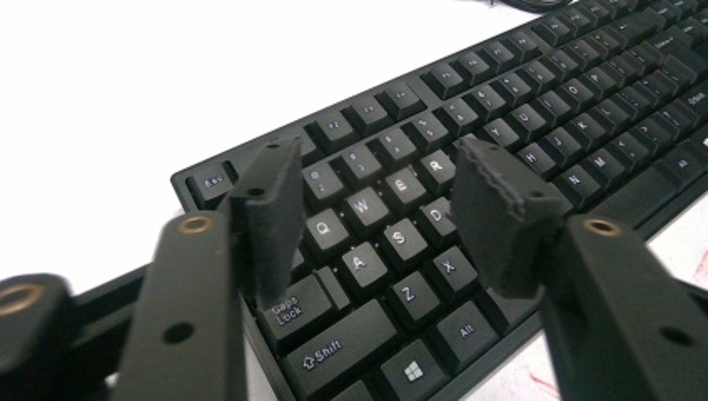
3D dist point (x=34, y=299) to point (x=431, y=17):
0.253 m
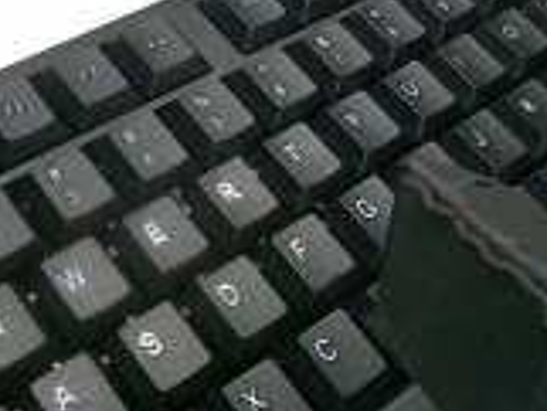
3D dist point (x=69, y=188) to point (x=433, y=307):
0.076 m
